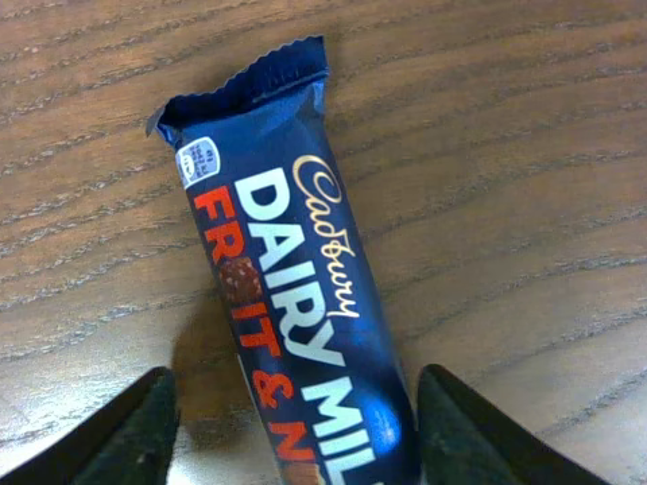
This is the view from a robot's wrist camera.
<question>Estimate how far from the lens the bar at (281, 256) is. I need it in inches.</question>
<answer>Approx. 3.3 inches.</answer>
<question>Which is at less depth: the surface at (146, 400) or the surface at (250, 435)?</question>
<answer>The surface at (146, 400).</answer>
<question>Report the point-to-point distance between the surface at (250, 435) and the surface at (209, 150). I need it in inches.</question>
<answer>Approx. 2.6 inches.</answer>
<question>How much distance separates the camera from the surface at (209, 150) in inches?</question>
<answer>Approx. 3.3 inches.</answer>
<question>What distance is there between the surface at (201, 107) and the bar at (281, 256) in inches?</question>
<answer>Approx. 1.4 inches.</answer>
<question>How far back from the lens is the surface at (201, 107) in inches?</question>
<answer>Approx. 3.4 inches.</answer>
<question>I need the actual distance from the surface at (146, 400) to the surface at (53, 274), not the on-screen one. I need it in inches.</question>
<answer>Approx. 1.6 inches.</answer>
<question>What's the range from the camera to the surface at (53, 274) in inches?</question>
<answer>Approx. 3.7 inches.</answer>
